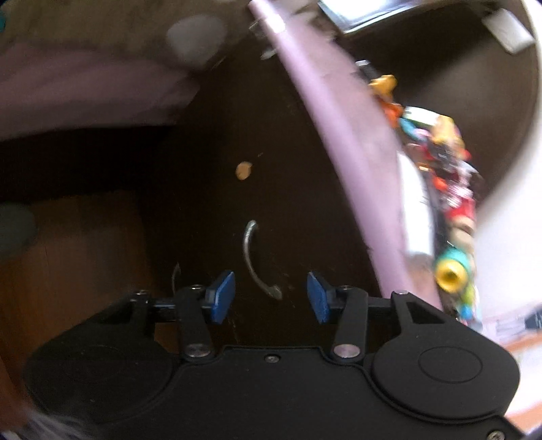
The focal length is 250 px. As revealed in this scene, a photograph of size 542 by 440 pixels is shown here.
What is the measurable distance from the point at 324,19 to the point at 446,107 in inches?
10.78

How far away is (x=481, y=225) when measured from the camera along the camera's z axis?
1.193 feet

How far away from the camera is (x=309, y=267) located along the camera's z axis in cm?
17.3

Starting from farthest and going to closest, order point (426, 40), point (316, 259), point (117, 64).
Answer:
point (426, 40) > point (117, 64) > point (316, 259)

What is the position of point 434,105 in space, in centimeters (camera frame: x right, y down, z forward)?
(30.7, -22.5, 37.4)

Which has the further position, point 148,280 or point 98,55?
point 148,280

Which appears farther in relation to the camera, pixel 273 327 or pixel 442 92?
pixel 442 92

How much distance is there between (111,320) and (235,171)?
6.70 inches

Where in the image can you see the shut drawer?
(271, 203)

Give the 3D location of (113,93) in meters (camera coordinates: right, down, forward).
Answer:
(-0.222, -0.179, 0.264)

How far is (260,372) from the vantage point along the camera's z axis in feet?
0.163

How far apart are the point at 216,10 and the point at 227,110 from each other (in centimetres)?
16.7

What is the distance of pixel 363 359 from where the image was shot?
2.14 inches

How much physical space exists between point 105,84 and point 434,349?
1.296ft

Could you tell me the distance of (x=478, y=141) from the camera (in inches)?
12.74

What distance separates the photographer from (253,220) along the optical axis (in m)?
0.209

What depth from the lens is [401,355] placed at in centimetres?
5.1

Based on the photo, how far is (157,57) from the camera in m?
0.256
